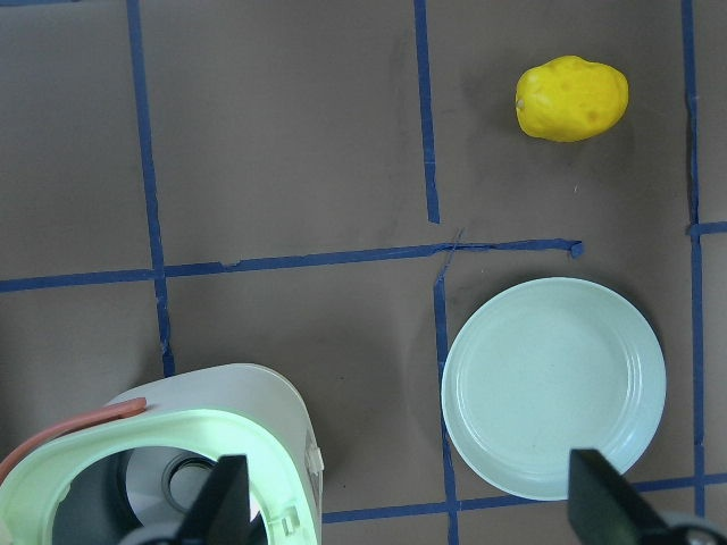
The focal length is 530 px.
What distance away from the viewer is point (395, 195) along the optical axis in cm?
45.9

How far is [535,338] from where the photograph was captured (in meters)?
0.465

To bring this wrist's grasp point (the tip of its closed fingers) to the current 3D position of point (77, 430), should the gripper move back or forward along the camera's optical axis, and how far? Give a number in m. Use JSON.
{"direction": "forward", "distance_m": 0.162}

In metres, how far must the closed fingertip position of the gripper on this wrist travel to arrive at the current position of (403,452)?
0.338

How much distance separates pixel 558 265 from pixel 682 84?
0.192 m

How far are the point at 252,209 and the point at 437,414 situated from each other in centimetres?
24.8

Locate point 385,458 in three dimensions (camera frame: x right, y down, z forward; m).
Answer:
(0.014, 0.173, 0.479)

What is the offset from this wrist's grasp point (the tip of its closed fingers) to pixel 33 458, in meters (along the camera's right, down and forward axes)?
(-0.204, 0.049, 0.139)

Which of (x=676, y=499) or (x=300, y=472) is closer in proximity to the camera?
(x=300, y=472)

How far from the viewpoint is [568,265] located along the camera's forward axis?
1.543 feet

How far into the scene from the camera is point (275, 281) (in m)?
0.461

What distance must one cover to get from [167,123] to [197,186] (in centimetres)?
5.9

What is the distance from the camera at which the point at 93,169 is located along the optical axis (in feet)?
1.469

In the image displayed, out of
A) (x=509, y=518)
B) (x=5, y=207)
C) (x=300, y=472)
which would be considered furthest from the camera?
(x=509, y=518)

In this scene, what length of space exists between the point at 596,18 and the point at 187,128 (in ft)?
1.197

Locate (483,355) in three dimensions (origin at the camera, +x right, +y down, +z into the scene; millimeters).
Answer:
(99, 77, 462)

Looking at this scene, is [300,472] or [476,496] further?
[476,496]

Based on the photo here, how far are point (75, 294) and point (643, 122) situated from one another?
521 mm

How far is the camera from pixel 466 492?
1.589 feet

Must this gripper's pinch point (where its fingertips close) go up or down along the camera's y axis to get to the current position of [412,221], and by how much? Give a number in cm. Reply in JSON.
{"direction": "up", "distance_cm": 10.1}

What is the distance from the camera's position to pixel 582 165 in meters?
0.463

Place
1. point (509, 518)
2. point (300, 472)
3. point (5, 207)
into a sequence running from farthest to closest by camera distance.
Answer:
point (509, 518)
point (5, 207)
point (300, 472)

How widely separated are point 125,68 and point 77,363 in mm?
259

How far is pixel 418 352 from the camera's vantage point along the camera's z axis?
18.58 inches

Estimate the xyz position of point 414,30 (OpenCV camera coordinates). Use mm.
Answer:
(37, -204, 448)

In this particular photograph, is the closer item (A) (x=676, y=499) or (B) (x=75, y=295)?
(B) (x=75, y=295)

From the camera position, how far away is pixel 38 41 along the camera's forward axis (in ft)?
1.431
